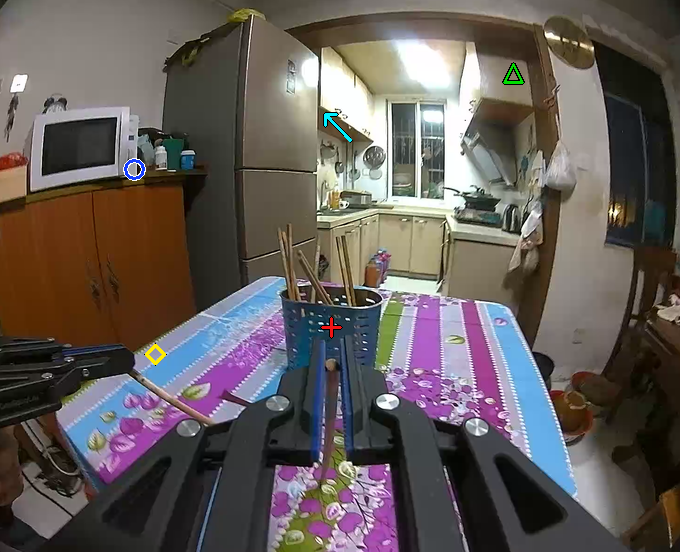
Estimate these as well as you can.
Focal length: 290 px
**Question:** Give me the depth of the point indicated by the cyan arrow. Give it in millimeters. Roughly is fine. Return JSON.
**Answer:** {"result_mm": 2119}

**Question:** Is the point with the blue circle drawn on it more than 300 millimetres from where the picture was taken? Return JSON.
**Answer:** {"result": true}

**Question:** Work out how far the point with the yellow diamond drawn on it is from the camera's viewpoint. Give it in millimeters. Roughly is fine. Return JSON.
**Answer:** {"result_mm": 477}

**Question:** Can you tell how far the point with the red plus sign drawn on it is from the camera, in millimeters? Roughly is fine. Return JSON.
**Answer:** {"result_mm": 406}

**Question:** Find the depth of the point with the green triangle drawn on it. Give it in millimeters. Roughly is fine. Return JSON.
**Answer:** {"result_mm": 1212}

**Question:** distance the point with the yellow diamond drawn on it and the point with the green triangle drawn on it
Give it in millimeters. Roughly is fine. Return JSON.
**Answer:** {"result_mm": 2189}

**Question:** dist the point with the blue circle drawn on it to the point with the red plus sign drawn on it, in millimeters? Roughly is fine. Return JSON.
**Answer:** {"result_mm": 945}

